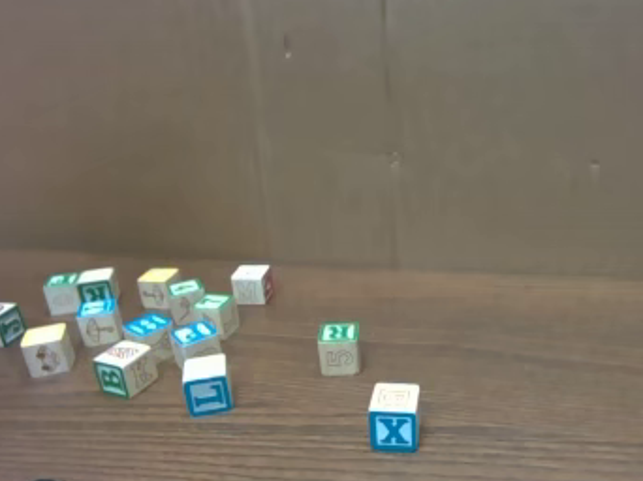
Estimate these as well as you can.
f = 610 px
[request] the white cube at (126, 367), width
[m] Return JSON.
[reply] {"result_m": 0.045}
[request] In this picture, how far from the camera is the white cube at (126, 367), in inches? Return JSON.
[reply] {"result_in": 17.5}
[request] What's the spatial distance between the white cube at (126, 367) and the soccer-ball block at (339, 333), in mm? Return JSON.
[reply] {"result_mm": 157}
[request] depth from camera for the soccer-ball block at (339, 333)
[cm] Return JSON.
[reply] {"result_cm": 46.8}
